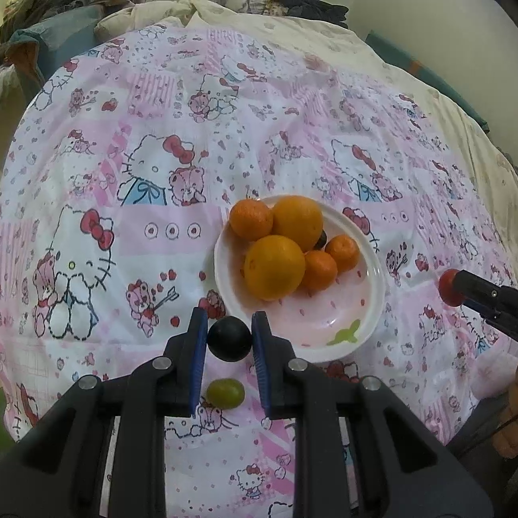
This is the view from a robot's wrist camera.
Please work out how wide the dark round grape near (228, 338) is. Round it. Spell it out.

Two centimetres.

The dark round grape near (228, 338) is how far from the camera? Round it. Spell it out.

Eleven centimetres.

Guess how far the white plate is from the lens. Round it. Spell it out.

Twenty-six centimetres.

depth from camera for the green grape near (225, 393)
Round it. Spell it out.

Eighteen centimetres.

